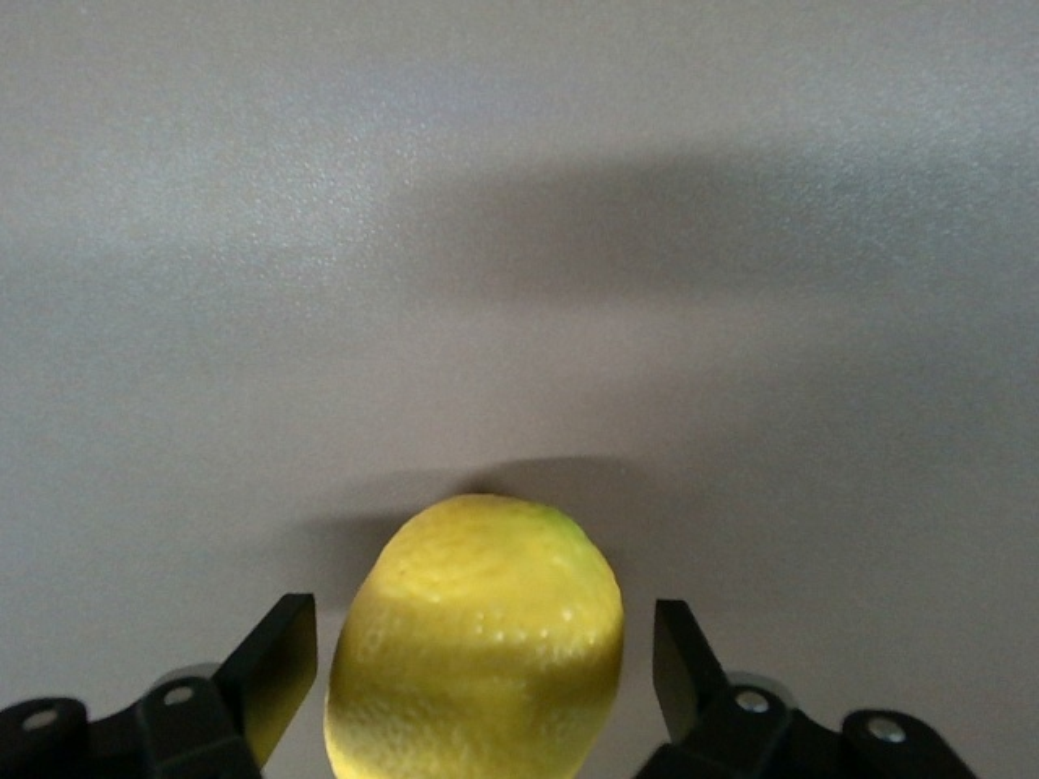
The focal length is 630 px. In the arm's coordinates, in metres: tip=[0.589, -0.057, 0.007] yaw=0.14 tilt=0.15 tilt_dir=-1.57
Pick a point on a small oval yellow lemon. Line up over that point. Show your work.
Small oval yellow lemon: pixel (476, 648)
Going straight down, the gripper lands at: (488, 611)
Error right in the picture ≈ 0.003 m
Error up in the picture ≈ 0.026 m, ignoring height (the point only appears below the landing spot because of the viewpoint)
Picture right, in the arm's axes = (cos(yaw), sin(yaw)) = (cos(0.14), sin(0.14)) = (0.990, 0.140)
Picture up, in the arm's axes = (-sin(yaw), cos(yaw)) = (-0.140, 0.990)
Move = error right × picture right + error up × picture up = 0.003 × (0.990, 0.140) + 0.026 × (-0.140, 0.990) = (-0.001, 0.026) m
New position = tip + move = (0.589, -0.057) + (-0.001, 0.026) = (0.588, -0.031) m
Distance to move = √((-0.001)² + 0.026²) = 0.026 m
Already lined up (within 0.02 m)? 0.026 ≥ 0.02, so no
